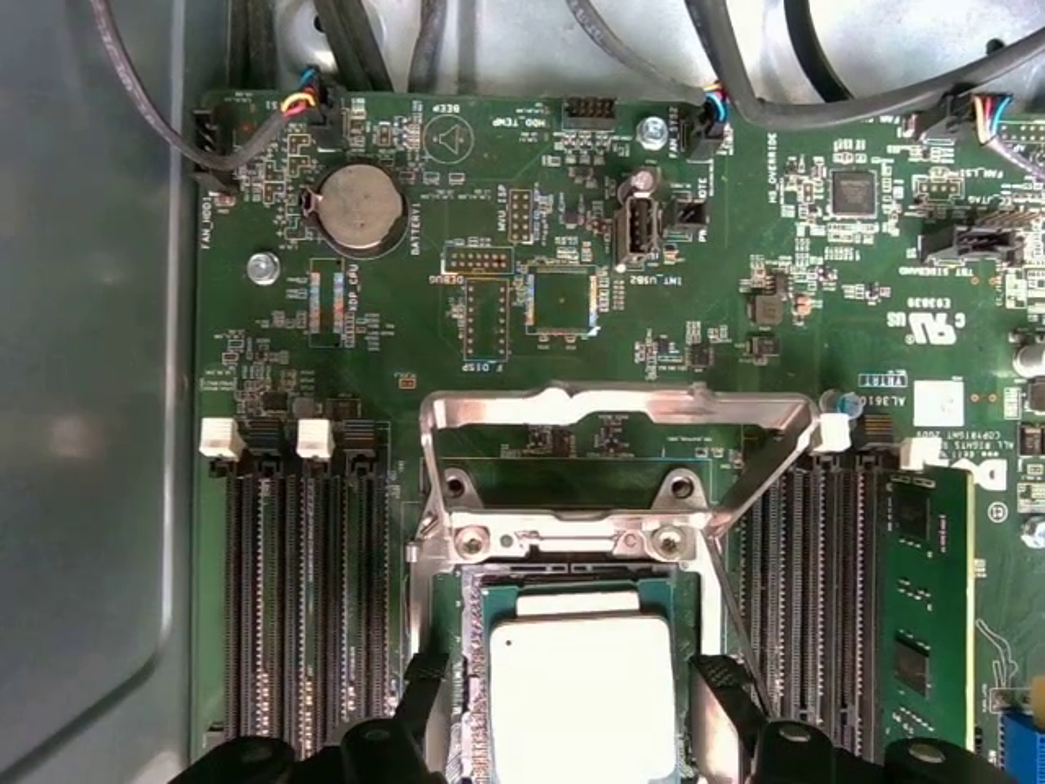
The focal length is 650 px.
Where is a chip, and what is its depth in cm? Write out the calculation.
Pixel: (854, 188)
Endpoints: (853, 170), (853, 216)
Size in the image = 216 − 170 = 46 px
True size ≈ 1.2 cm
Distance from the camera = focal length × true size ÷ size in the image = 650 × 1.2 ÷ 46 = 17.0 cm
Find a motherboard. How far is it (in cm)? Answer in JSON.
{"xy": [415, 245], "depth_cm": 15.8}
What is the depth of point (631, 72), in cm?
17.4
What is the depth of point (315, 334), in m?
0.156
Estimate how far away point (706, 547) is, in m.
0.156
